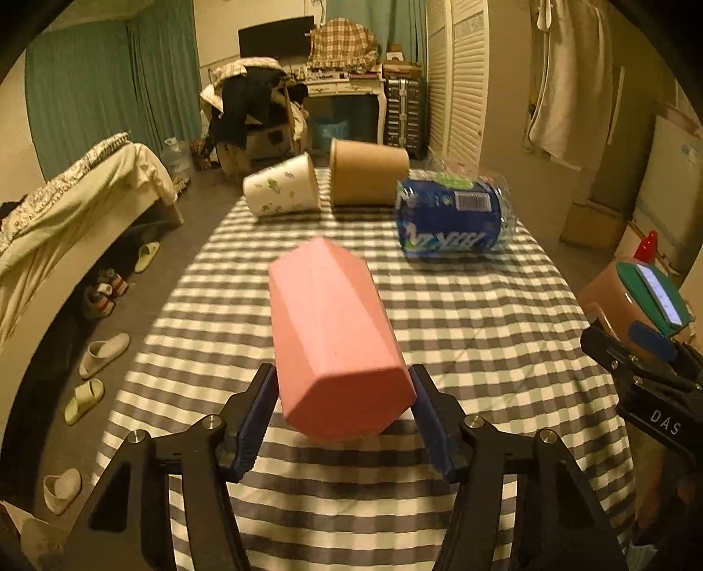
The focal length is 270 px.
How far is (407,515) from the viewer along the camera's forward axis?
0.333 feet

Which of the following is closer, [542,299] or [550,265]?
[542,299]

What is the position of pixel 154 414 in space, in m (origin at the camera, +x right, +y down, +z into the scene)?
(-0.130, 0.079, 0.142)

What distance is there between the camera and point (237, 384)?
16.2 centimetres

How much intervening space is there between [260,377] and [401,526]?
0.337ft

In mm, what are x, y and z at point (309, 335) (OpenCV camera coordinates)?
(-11, 11, 87)

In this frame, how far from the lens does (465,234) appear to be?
0.712 feet

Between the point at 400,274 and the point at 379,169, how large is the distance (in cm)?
13.0

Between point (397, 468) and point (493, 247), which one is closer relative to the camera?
point (397, 468)

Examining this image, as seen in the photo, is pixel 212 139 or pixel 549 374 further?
pixel 212 139

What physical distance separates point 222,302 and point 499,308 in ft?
0.76

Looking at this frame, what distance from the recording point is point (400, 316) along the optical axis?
197mm

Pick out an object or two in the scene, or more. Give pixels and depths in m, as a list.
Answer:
- checked tablecloth (483, 325): 0.185 m
- pink cup (334, 338): 0.085 m

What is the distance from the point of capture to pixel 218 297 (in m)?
0.22

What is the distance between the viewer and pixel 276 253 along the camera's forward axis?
262mm

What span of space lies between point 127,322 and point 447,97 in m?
2.21

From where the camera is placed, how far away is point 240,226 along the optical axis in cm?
30.8

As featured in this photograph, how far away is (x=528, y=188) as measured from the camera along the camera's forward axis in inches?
38.86
